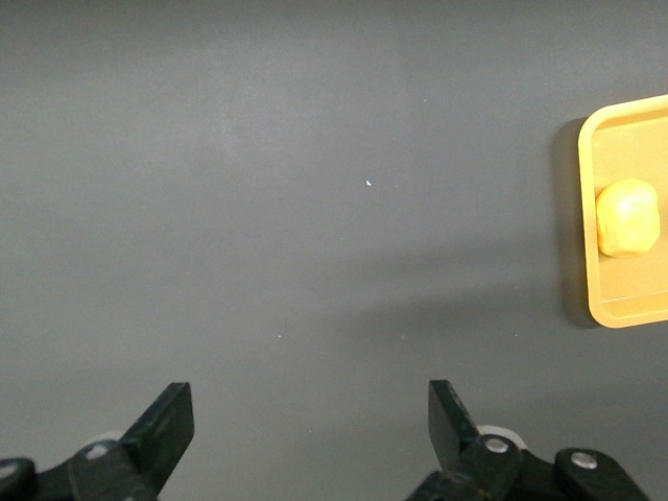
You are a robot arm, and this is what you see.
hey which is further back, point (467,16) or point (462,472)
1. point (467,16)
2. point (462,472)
1.
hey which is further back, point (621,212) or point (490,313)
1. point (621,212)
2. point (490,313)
2.
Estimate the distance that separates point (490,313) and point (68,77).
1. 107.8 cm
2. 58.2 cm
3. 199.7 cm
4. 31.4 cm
2.
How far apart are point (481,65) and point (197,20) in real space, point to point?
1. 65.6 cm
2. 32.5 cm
2.
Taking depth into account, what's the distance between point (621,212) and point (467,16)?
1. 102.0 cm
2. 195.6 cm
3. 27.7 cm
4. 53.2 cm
3.
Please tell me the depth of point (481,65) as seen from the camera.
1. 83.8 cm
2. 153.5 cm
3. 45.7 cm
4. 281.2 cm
3.
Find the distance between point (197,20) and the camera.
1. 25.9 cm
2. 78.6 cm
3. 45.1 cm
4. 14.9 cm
3.
